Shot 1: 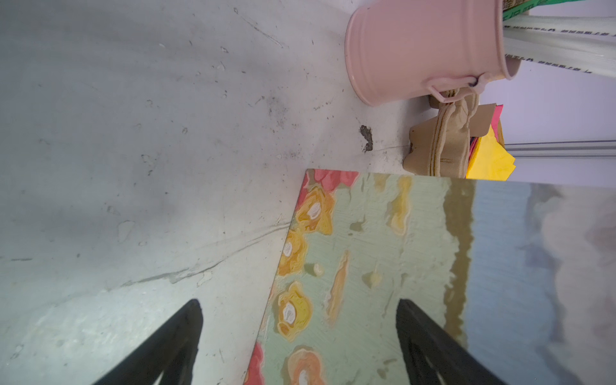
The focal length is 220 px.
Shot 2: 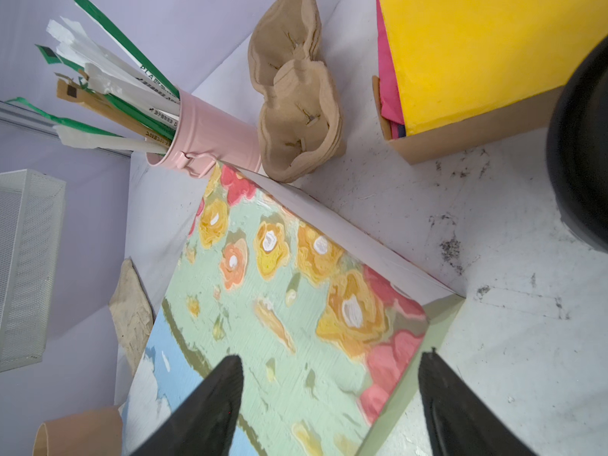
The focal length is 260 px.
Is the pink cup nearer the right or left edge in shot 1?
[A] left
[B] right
[B] right
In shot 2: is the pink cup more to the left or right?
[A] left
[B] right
[A] left
